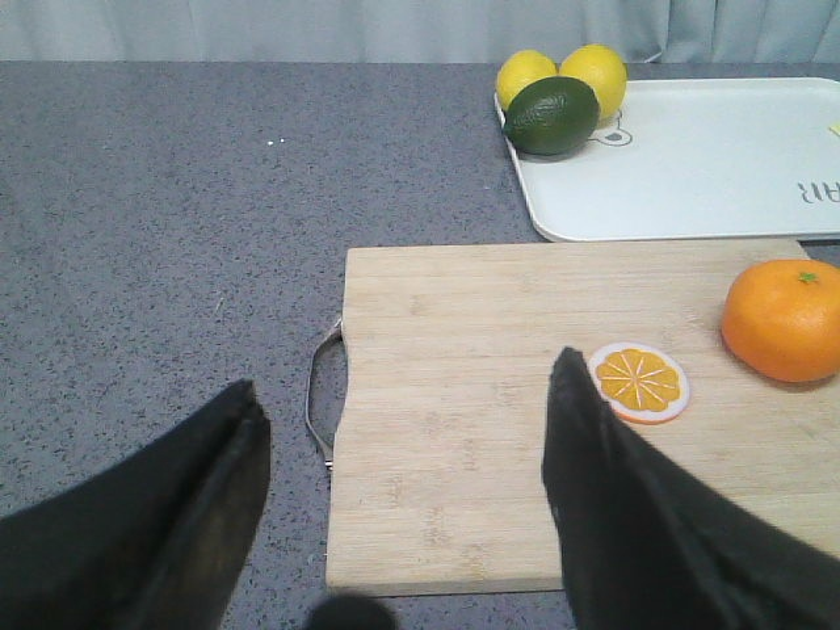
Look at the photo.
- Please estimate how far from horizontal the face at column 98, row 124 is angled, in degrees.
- approx. 0°
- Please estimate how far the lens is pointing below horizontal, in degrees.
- approx. 45°
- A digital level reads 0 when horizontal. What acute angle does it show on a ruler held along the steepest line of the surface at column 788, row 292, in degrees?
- approx. 19°
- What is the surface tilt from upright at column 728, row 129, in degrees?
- approx. 89°
